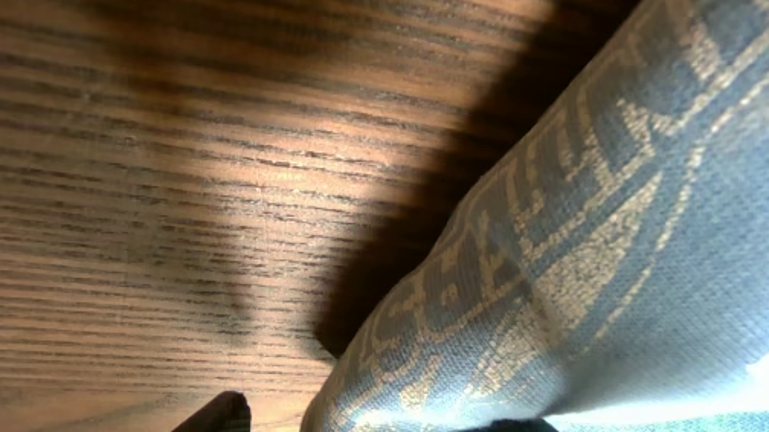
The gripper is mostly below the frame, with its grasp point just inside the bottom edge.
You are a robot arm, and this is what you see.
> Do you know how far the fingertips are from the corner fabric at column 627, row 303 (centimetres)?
5.1 centimetres
